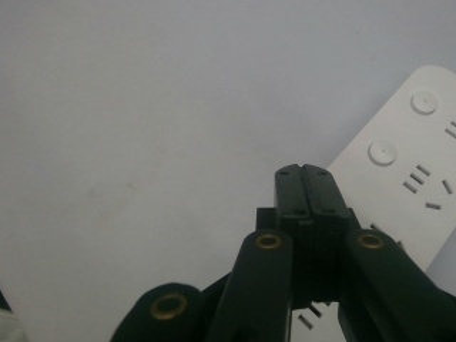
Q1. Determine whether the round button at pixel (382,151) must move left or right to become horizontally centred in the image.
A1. Left

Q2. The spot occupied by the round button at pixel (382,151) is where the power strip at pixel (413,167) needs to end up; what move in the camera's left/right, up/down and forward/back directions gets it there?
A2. Left 1.6 cm, up 0.8 cm, forward 0.1 cm

